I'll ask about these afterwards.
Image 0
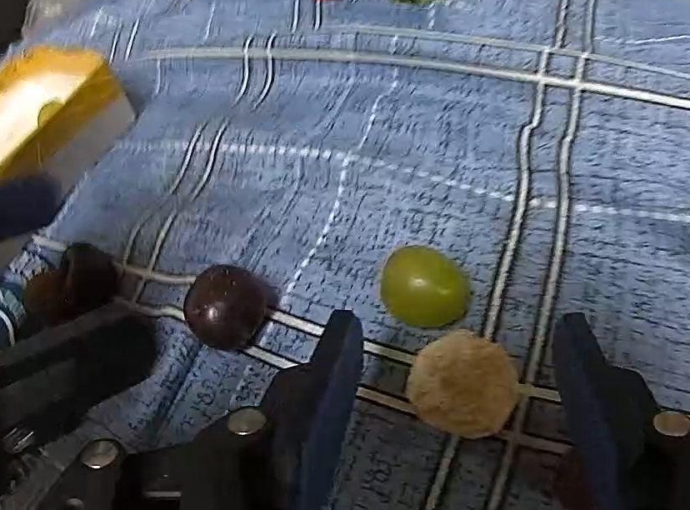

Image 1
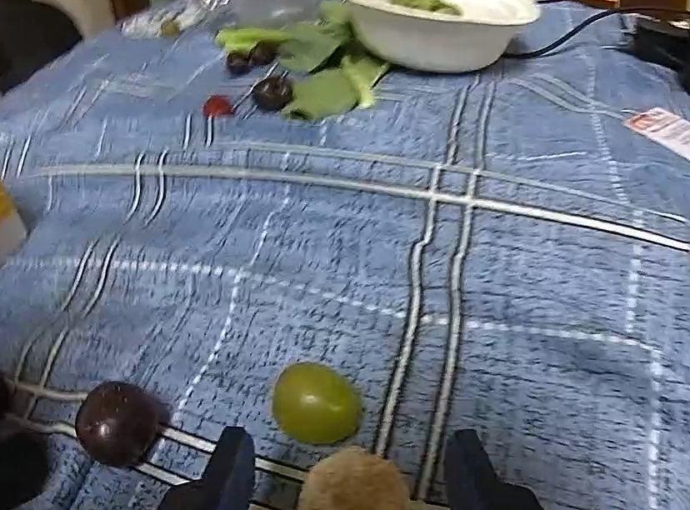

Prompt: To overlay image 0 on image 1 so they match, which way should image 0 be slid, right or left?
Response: left

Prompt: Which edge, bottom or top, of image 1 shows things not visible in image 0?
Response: top

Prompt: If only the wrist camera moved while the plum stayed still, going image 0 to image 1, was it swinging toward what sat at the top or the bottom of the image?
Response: the top

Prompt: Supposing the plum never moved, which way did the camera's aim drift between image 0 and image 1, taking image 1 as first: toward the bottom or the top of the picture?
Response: the bottom

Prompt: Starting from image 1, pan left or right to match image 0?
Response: left

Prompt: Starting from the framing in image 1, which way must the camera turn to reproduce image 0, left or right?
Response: left

